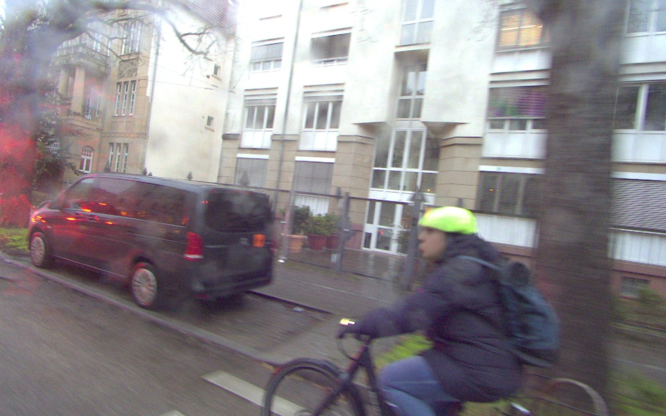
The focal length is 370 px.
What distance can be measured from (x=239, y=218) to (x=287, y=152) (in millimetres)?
12524

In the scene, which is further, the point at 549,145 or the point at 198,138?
the point at 198,138

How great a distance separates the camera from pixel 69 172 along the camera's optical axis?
79.8 feet

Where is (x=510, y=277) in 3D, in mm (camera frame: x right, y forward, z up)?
(783, 1620, -294)

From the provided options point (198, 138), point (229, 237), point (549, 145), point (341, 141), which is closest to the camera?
point (549, 145)

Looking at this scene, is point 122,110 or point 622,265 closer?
point 622,265

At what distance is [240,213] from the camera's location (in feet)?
17.9

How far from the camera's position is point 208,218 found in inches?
196

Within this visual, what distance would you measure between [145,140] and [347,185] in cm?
1532

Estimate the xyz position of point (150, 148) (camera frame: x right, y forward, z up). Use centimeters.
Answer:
(-1196, 2433, 377)

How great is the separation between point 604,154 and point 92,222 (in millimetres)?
6659

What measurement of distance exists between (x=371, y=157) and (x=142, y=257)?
1210 centimetres

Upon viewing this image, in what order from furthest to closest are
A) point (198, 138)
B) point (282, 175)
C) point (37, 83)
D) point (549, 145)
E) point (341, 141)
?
point (198, 138), point (282, 175), point (341, 141), point (37, 83), point (549, 145)

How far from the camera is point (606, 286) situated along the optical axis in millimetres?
3158

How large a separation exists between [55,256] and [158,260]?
2.99 m

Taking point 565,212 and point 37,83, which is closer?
point 565,212

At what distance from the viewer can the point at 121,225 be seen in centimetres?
555

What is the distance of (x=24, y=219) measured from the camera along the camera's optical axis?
943 cm

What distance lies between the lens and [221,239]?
5.19 m

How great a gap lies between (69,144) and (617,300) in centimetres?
2919

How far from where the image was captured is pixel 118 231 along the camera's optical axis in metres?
5.70

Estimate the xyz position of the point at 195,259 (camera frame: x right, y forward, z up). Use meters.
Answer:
(-1.84, 4.91, -0.66)

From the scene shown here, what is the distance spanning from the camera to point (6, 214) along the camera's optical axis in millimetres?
9284
